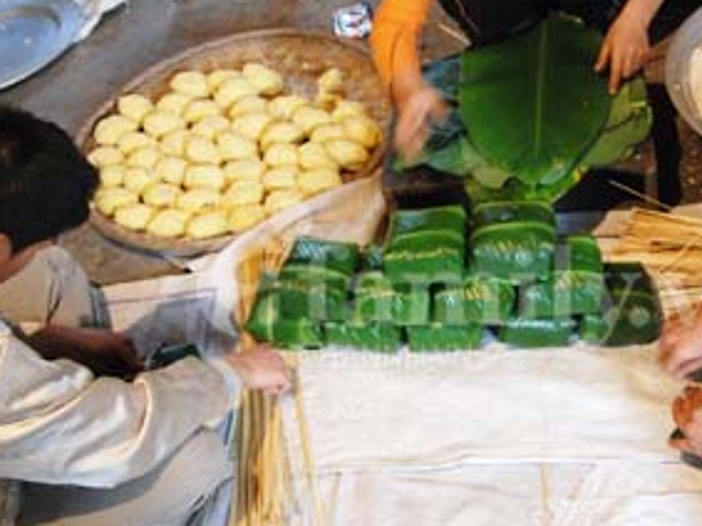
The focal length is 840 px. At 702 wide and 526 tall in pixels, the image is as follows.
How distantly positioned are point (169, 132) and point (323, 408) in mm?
1171

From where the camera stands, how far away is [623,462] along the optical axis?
73.0 inches

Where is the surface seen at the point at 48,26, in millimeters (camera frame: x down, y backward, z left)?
(-999, -3728, 1243)

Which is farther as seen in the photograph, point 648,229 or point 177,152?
point 177,152

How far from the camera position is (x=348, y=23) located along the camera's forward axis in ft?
11.0

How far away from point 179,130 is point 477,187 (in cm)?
114

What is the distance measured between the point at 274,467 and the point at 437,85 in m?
1.11

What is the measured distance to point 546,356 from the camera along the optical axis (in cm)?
208

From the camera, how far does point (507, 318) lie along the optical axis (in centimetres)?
202

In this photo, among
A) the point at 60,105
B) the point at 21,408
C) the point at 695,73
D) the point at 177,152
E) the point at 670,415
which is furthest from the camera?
the point at 60,105

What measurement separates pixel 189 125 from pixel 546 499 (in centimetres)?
171

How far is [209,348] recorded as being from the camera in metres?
2.35

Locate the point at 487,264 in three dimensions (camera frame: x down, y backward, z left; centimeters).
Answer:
(0, -195, -32)

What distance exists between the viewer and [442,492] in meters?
1.94

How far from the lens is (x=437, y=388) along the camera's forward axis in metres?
2.10

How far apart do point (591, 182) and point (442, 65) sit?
1.84 ft

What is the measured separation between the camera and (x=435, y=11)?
11.0ft

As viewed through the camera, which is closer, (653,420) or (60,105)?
(653,420)

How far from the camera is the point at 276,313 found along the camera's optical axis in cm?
214

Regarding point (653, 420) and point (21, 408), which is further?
point (653, 420)

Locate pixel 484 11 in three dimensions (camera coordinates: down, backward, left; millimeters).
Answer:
(-751, -2447, -398)

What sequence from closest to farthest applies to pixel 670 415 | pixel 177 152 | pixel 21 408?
1. pixel 21 408
2. pixel 670 415
3. pixel 177 152

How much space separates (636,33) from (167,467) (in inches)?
59.7
